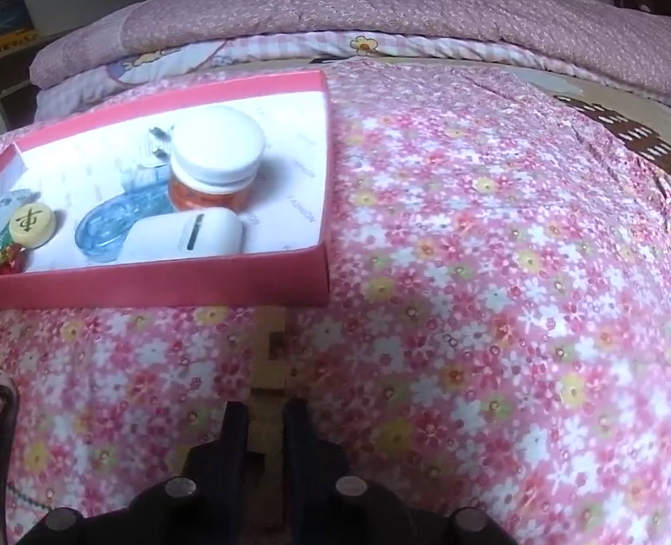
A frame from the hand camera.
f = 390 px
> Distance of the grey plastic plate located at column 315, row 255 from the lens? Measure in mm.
No grey plastic plate in view
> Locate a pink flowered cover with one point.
column 489, row 279
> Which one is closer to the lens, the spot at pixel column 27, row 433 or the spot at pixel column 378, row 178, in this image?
The spot at pixel column 27, row 433
